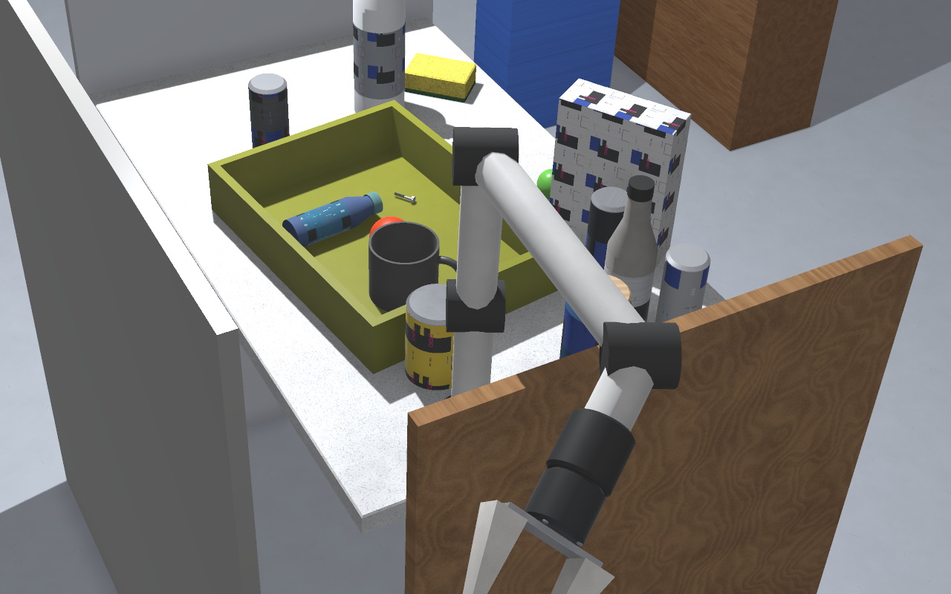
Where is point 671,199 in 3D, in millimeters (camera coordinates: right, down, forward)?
(253, -126, 1824)

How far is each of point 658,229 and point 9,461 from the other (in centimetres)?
143.0

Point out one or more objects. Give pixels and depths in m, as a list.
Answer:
- box [615, 153]: 1.790 m

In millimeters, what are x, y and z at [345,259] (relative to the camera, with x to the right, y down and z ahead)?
(-171, -49, 1853)

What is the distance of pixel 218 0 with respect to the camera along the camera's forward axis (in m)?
2.16

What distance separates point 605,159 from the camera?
1.80 metres

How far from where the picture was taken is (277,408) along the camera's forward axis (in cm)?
274.5

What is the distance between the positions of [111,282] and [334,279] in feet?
0.86

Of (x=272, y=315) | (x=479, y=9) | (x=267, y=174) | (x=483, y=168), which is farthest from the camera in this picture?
(x=479, y=9)

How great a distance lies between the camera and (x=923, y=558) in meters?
2.55

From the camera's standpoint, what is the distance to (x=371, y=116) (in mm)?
2000

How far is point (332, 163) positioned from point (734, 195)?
1.63 meters

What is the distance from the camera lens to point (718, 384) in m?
1.45

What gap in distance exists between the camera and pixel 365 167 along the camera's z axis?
2019 mm

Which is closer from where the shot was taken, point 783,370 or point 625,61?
point 783,370

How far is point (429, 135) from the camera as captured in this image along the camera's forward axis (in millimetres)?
1959

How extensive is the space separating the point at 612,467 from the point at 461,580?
0.35 meters

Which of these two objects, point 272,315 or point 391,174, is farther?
point 391,174
